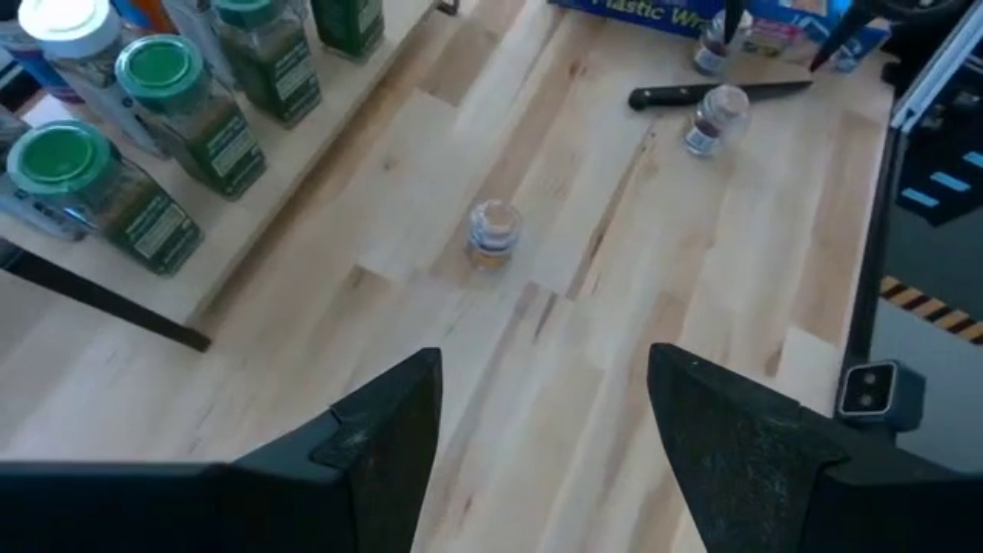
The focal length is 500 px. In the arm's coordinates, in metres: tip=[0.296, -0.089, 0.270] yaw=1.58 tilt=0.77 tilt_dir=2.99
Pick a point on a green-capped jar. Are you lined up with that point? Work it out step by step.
Green-capped jar: at (195, 120)
Spot straight below the gripper: (454, 455)
Gap right in the image ≈ -0.165 m
Gap up in the image ≈ 0.175 m
Image right, in the arm's axes = (cos(yaw), sin(yaw)) = (cos(1.58), sin(1.58)) = (-0.009, 1.000)
Image up, in the arm's axes = (-sin(yaw), cos(yaw)) = (-1.000, -0.009)
Move = gap right × image right + gap up × image up = -0.165 × (-0.009, 1.000) + 0.175 × (-1.000, -0.009) = (-0.174, -0.167) m
Goal = tip + move = (0.296, -0.089) + (-0.174, -0.167) = (0.122, -0.256) m
Length of the move = √((-0.174)² + (-0.167)²) = 0.241 m
Lined up (within 0.02 m)? 0.241 ≥ 0.02, so no
